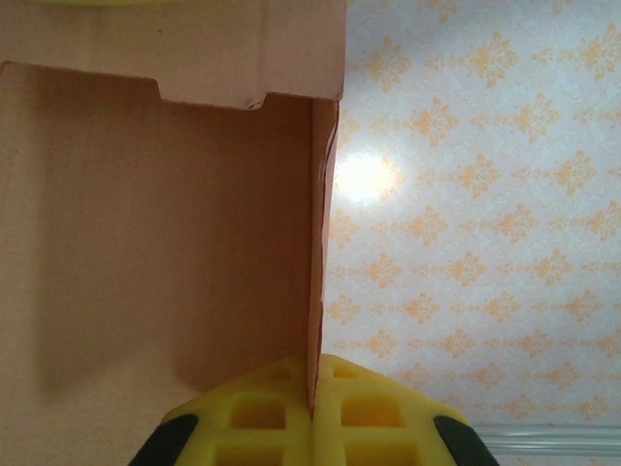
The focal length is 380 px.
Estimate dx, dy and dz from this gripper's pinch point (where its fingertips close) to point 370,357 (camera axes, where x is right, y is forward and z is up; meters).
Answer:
(0.094, 0.546, -0.181)

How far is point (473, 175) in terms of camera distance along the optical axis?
49.4cm

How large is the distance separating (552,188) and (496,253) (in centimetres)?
11.2

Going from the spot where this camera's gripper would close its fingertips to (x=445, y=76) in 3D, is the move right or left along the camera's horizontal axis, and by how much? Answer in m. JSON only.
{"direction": "right", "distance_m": 0.155}

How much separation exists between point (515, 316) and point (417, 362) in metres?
0.172

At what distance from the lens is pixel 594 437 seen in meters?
0.641

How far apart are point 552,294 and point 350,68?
43.6cm

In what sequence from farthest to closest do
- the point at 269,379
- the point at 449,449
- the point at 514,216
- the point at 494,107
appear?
1. the point at 514,216
2. the point at 494,107
3. the point at 269,379
4. the point at 449,449

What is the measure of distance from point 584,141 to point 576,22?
0.446ft

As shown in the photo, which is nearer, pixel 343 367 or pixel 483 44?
pixel 343 367

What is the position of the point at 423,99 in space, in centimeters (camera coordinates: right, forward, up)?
(13.3, 46.0, 15.9)

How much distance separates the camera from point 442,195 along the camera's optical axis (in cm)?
50.9

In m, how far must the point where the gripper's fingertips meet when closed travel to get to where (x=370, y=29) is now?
0.435

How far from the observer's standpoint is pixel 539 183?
491mm

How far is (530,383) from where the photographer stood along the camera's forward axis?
2.079ft

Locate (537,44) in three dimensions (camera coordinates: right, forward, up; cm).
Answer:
(25.2, 42.5, 21.0)

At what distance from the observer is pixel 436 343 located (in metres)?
0.615

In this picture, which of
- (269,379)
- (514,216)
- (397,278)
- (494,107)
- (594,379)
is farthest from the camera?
(594,379)

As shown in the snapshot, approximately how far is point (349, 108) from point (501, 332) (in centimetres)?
42.0

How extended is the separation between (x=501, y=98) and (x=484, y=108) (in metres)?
0.021

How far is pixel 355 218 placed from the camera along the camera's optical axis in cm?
53.4

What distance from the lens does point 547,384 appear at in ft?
2.071

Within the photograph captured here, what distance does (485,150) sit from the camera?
480mm

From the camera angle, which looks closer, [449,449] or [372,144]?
[449,449]

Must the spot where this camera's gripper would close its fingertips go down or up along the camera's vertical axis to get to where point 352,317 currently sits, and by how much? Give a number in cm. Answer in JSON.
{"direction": "down", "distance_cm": 10.6}

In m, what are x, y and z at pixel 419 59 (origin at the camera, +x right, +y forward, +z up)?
(0.123, 0.442, 0.199)

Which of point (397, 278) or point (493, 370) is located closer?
point (397, 278)
